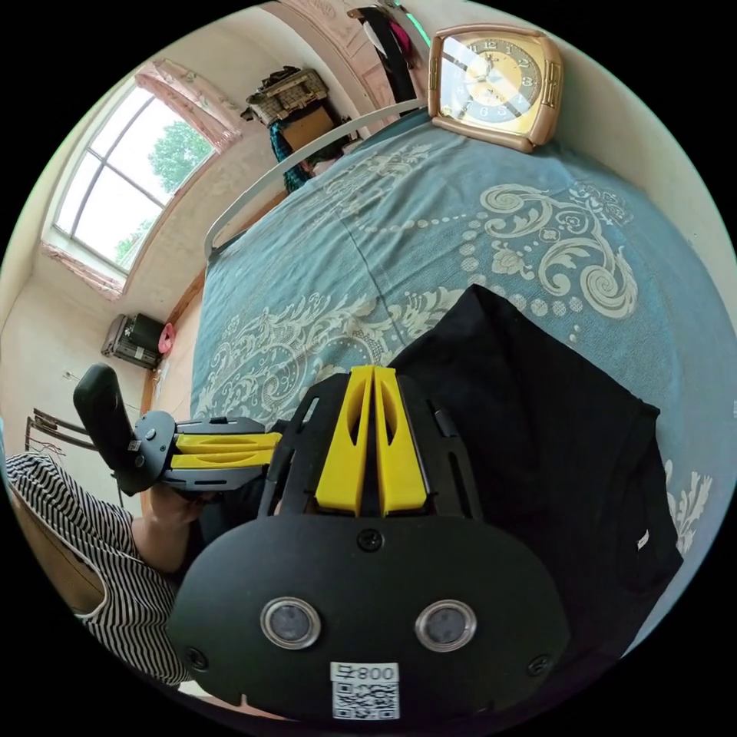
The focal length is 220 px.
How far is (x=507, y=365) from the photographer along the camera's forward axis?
141 millimetres

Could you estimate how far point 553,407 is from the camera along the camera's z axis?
122 mm

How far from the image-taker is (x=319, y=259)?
290 mm

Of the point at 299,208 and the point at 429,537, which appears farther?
the point at 299,208

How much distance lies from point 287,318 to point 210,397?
0.657 ft

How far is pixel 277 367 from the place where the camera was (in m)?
0.257

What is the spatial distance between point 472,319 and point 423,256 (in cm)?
10.5

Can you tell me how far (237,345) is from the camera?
0.314 m

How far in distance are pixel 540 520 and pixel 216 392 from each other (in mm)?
434

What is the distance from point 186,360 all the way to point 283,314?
2.577 metres

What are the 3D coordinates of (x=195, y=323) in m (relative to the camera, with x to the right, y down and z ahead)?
(-2.184, -0.639, 2.110)

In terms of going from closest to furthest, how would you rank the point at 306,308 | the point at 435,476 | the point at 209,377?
the point at 435,476
the point at 306,308
the point at 209,377

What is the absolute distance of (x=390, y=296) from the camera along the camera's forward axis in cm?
21.7

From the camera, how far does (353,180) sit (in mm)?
343

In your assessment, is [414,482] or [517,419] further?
[517,419]

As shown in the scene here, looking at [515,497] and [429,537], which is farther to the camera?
[515,497]

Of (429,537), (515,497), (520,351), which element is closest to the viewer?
(429,537)

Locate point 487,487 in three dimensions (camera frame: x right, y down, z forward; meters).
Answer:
(0.082, 0.079, 0.126)

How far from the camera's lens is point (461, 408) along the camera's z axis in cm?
14.9

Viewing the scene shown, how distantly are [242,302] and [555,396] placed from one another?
0.468 meters

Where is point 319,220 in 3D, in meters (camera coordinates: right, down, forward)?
(-0.095, -0.285, 0.333)

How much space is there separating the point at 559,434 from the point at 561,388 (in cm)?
3.4

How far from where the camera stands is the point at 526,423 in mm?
127
